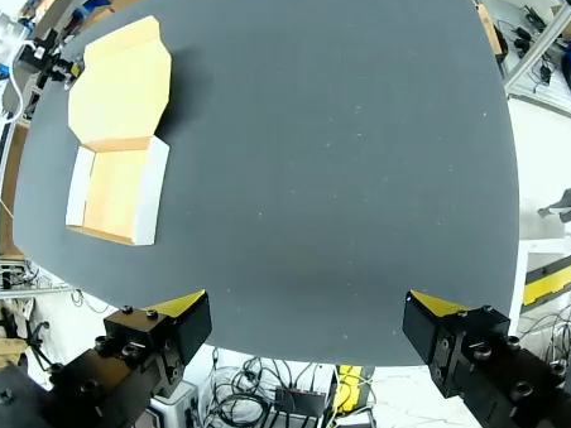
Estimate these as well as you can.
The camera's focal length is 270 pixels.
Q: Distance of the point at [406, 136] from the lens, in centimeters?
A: roughly 27.9 cm
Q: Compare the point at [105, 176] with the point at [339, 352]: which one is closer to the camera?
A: the point at [339, 352]
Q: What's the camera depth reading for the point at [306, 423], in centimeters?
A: roughly 81.7 cm
